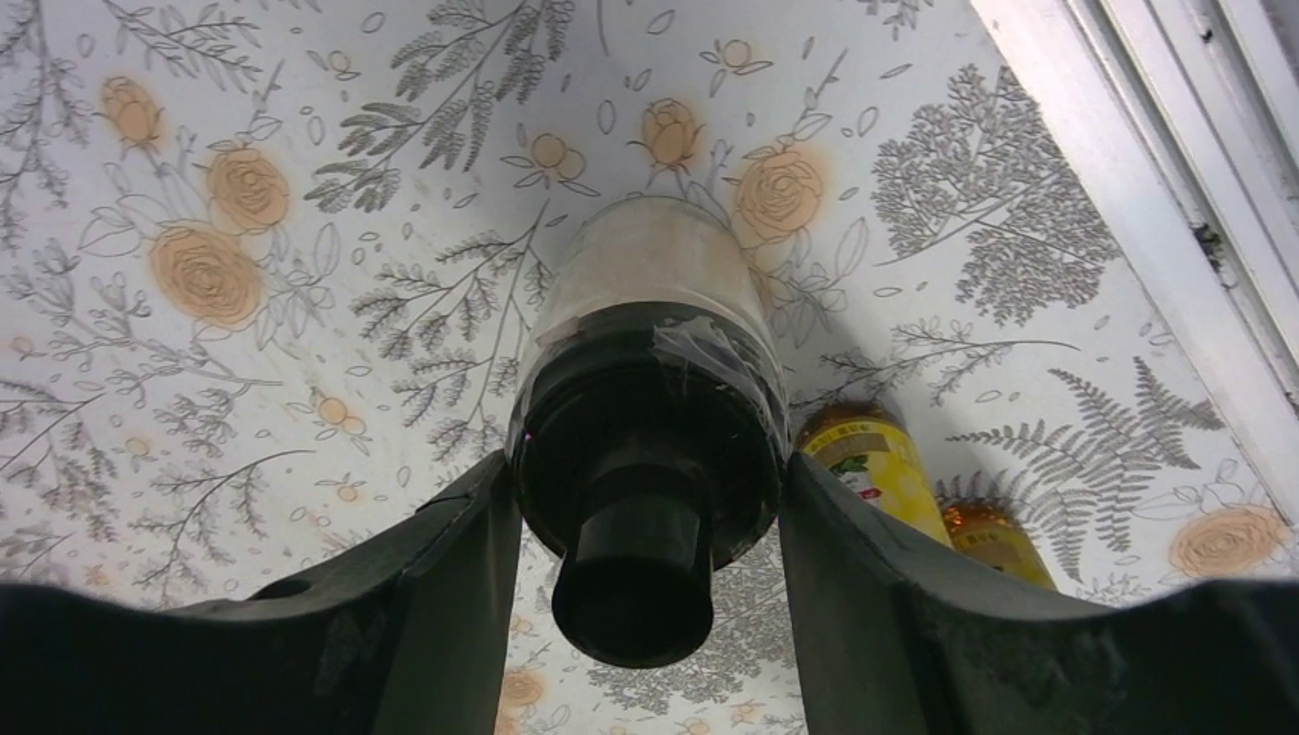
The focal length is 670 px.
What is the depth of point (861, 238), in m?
0.216
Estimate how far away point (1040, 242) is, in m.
0.214
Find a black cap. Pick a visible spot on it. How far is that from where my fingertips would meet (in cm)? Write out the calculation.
Where the fingertips would meet: at (652, 456), depth ≈ 14.9 cm
Black cap: at (633, 588), depth ≈ 9.8 cm
Ahead = object depth - fingertip depth = 9.8 - 14.9 = -5.1 cm
Right of the fingertips ≈ -0.3 cm
Down from the fingertips ≈ 1.3 cm
Straight-line distance = sqrt(ahead^2 + right^2 + down^2) = sqrt((-5.1)^2 + (-0.3)^2 + 1.3^2) = 5.3 cm
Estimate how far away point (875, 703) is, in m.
0.077
